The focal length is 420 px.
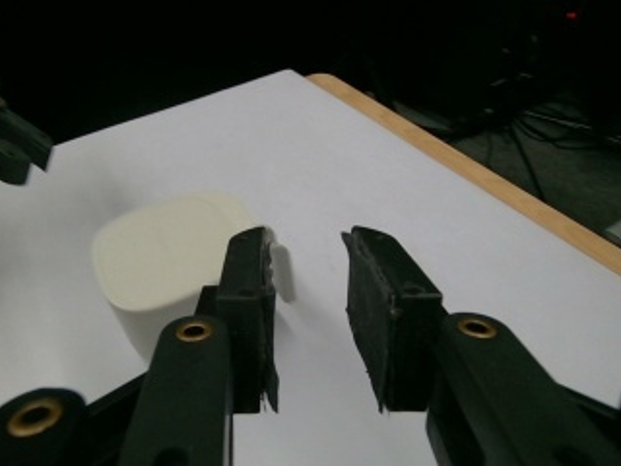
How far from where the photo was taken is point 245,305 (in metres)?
0.071

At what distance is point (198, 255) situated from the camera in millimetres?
220

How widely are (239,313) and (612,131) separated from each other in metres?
1.866

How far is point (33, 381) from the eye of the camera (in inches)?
10.99

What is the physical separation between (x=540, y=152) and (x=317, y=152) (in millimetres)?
1409

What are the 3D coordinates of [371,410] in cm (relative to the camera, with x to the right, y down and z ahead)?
(3.9, 11.6, 28.1)

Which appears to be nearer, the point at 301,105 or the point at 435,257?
the point at 435,257

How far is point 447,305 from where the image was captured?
13.33 inches

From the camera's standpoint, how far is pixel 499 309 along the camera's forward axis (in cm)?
33.9

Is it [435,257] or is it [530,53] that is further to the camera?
[530,53]

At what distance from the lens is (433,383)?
0.253ft

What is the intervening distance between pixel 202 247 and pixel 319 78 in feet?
1.445

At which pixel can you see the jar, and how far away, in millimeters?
(154, 257), 220 millimeters

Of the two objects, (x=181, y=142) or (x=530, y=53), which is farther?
(x=530, y=53)

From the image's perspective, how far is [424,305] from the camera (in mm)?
73

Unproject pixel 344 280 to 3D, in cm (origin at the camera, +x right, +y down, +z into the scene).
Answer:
(2.7, 3.9, 35.2)

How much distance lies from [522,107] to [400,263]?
69.50 inches

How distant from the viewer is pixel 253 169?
1.472 ft
